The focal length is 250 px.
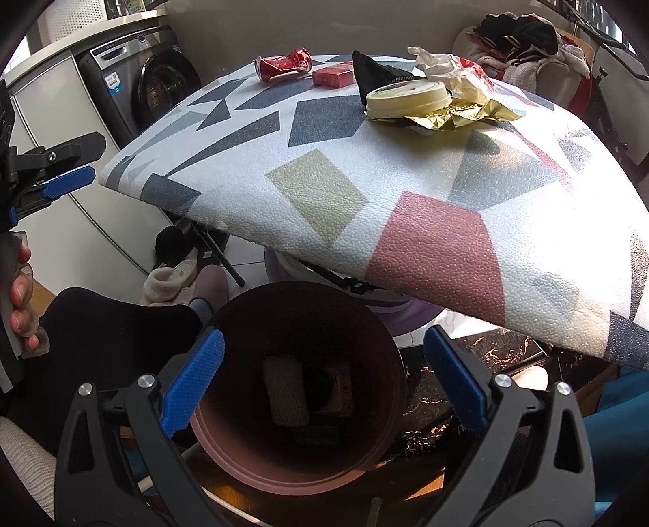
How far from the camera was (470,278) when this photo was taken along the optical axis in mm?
120

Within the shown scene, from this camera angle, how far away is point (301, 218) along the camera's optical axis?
0.157 meters

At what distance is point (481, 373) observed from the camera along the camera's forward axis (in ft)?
0.230

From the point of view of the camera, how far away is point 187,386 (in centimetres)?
7.2

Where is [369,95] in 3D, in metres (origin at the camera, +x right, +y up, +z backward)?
(0.044, 0.163, -0.206)

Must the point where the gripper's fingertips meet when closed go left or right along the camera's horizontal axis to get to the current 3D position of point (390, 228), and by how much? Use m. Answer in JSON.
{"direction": "right", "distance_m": 0.037}

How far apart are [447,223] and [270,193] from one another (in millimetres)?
121

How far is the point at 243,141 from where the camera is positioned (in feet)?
0.752

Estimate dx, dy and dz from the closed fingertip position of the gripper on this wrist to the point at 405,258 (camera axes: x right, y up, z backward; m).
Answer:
(0.043, 0.037, -0.004)

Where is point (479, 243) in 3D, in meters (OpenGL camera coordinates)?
(0.091, 0.009, -0.127)

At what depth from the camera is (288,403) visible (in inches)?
14.92

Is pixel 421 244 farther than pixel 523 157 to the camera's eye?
No

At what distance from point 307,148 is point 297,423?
1.359 ft

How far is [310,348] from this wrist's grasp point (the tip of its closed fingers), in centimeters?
29.8

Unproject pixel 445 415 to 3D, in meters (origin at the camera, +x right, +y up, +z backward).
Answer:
(0.281, -0.364, -0.449)

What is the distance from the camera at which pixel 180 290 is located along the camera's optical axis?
70.6 centimetres

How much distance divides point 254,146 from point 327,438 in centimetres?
43.6

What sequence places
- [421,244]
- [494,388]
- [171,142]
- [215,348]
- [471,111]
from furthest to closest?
[171,142] → [471,111] → [421,244] → [215,348] → [494,388]

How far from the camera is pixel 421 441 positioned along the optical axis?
42.5 cm

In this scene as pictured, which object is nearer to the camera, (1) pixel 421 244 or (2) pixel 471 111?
(1) pixel 421 244

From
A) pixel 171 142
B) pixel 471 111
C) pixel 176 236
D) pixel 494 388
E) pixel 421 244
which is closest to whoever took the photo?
pixel 494 388

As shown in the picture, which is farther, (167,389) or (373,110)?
(373,110)

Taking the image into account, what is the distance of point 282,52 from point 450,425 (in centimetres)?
153.8

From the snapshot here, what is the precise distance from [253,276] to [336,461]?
0.583m

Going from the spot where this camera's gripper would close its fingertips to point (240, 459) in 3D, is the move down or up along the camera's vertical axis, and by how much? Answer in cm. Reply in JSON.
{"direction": "down", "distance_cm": 19.7}

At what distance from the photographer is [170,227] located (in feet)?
2.580

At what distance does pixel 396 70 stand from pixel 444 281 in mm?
297
